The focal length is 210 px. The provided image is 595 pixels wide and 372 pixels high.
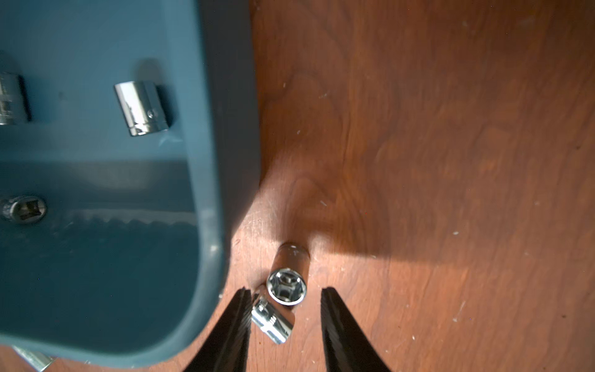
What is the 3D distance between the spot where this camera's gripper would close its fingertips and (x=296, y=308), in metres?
0.037

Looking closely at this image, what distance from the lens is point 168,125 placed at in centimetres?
10.5

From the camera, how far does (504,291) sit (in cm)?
10.1

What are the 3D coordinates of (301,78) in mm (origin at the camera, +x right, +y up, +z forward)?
(5, 42, 90)

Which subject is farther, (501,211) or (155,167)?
(155,167)

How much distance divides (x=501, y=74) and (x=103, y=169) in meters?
0.194

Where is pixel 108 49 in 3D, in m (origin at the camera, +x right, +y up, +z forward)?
(-0.087, 0.060, 0.100)

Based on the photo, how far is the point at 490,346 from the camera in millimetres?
111

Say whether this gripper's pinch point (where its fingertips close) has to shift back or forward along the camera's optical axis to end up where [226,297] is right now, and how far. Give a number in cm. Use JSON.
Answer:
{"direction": "forward", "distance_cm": 3.9}

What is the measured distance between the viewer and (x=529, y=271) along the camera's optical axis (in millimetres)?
96

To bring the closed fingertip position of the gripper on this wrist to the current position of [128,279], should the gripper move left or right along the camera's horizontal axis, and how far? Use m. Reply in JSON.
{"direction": "left", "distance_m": 0.069}

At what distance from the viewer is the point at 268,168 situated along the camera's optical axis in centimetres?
10.4

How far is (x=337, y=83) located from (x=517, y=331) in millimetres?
146

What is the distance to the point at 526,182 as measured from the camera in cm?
8.6

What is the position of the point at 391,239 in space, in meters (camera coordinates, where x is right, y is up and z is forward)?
(0.050, -0.026, 0.103)

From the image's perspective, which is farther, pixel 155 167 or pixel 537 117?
pixel 155 167

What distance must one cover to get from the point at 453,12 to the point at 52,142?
0.206m

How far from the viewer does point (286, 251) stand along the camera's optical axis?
0.109 m

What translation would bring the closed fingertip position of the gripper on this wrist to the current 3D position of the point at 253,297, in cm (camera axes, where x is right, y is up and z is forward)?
(-2.2, -1.1, 2.7)

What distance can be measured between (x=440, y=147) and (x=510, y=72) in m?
0.032

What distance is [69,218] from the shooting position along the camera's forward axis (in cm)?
13.4

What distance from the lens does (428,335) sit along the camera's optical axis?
0.379 feet

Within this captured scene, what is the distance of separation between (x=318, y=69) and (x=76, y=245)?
0.153 m

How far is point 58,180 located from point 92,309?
0.325 feet
